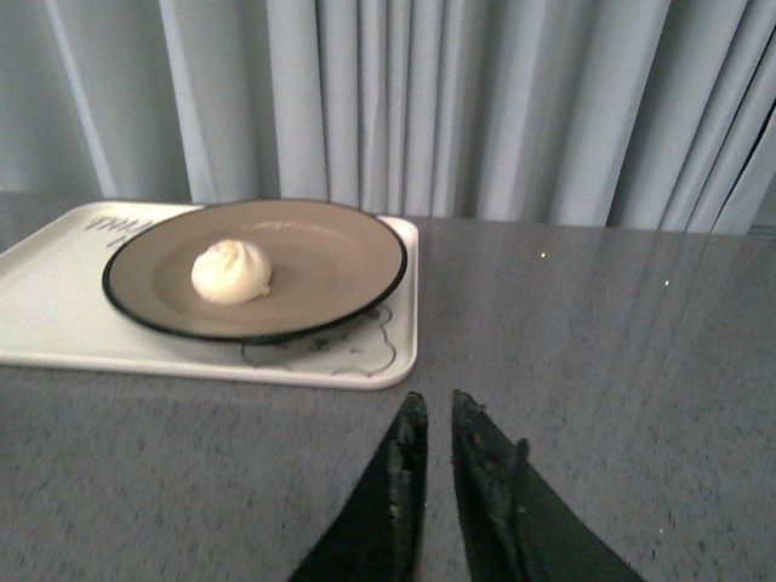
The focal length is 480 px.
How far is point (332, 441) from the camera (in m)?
0.289
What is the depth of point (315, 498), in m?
0.256
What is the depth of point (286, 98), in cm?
51.5
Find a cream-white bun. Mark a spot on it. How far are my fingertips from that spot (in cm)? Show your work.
Where the fingertips would meet: pixel (426, 405), depth ≈ 10.0 cm
Cream-white bun: pixel (232, 270), depth ≈ 35.7 cm
Ahead = object depth - fingertip depth = 35.7 - 10.0 = 25.7 cm
Right of the fingertips ≈ -12.3 cm
Down from the fingertips ≈ -4.2 cm
Distance = √(ahead² + right² + down²) = √(25.7² + (-12.3)² + (-4.2)²) = 28.8 cm
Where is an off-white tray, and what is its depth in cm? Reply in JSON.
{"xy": [49, 304], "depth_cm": 40.6}
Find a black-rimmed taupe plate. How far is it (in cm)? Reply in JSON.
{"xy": [329, 260], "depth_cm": 43.7}
